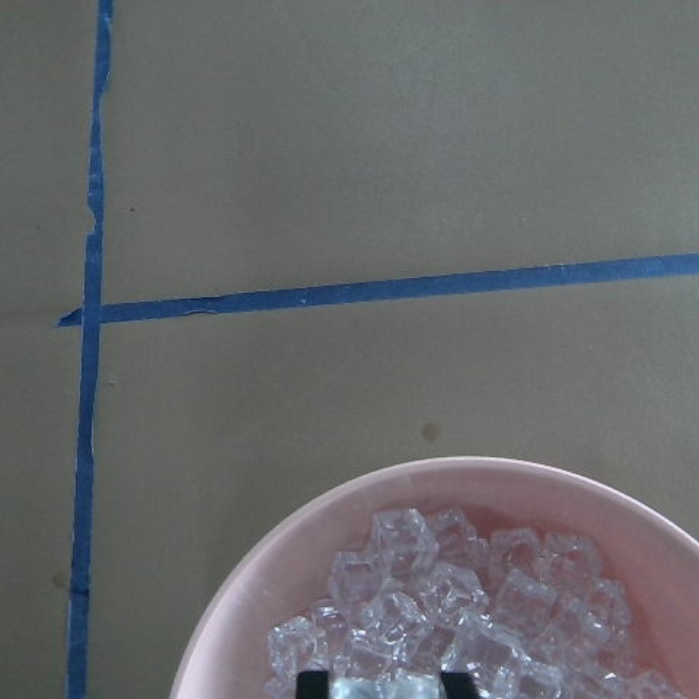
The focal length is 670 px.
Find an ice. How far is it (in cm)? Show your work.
Position in the image: (524, 600)
Endpoints: (500, 591), (549, 619)
Apparent size = √((549 - 500)² + (619 - 591)²) = 56 px
True size ≈ 2.1 cm
Distance from the camera = focal length · true size / apparent size = 670 · 2.1 / 56 = 25.1 cm
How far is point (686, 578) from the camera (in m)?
0.22
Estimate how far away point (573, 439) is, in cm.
31.3
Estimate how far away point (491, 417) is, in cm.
32.0
